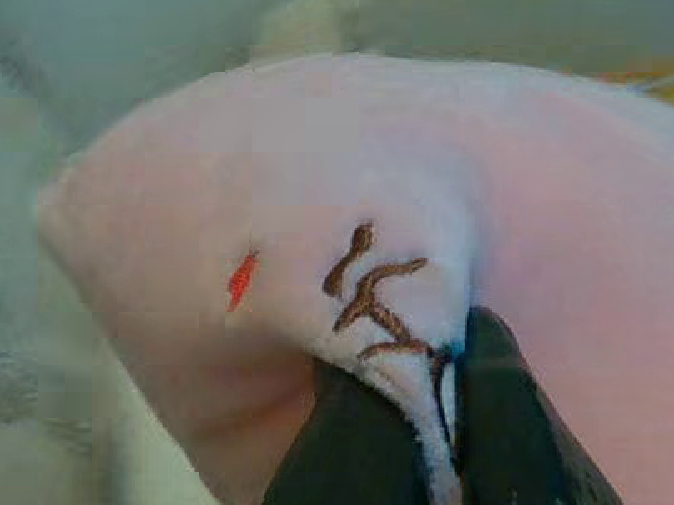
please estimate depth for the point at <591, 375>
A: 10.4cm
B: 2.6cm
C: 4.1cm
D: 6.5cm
A
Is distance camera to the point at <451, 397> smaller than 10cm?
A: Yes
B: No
A
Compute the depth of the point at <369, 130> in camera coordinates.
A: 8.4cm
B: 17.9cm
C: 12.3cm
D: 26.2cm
C
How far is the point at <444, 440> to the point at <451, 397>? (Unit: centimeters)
0.5cm.
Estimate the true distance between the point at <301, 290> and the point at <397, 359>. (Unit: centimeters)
1.7cm.
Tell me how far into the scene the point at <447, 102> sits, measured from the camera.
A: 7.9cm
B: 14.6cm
B
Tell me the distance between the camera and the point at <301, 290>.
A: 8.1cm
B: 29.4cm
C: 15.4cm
A
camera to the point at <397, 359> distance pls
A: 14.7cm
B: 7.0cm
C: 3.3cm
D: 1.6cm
B
